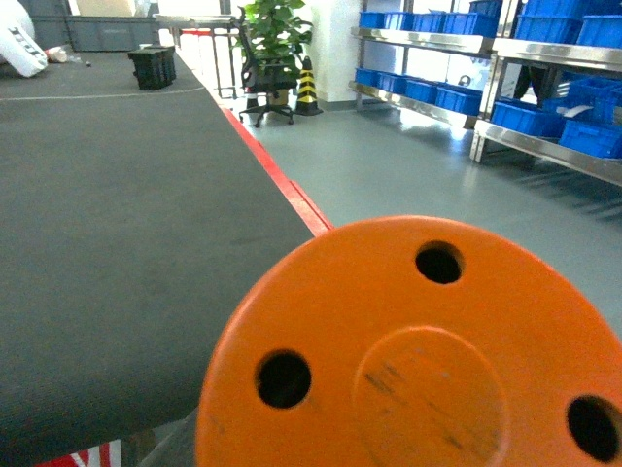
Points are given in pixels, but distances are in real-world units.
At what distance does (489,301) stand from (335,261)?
29 millimetres

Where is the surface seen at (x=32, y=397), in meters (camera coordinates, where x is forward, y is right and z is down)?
(0.334, -0.247, 0.133)

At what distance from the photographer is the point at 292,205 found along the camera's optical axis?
655mm

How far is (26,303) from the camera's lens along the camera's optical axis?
1.419 feet

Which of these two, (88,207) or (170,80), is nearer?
(88,207)

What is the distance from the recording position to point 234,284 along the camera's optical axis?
47.4 centimetres

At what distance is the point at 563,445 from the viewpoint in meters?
0.061

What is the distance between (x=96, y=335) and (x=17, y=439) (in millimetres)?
102

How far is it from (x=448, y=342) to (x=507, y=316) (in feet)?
0.041

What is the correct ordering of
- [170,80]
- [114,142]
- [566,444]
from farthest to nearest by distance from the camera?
[170,80] > [114,142] > [566,444]

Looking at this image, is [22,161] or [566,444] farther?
[22,161]

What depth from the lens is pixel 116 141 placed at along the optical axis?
0.946m

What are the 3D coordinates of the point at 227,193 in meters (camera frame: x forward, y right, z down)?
(0.702, -0.163, -0.089)

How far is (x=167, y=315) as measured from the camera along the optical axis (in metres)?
0.422

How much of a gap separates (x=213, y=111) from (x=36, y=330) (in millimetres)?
969

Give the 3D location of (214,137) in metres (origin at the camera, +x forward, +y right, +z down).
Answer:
(0.984, -0.264, -0.265)

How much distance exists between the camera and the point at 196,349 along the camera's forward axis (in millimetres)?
389

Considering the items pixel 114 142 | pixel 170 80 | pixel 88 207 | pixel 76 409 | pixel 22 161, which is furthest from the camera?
pixel 170 80

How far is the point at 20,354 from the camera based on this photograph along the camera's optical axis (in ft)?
1.218

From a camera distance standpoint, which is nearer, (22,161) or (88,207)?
(88,207)

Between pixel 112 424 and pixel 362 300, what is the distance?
1.257 feet

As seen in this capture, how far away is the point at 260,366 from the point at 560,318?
0.054 m

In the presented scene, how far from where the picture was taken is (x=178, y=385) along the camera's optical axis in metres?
0.377
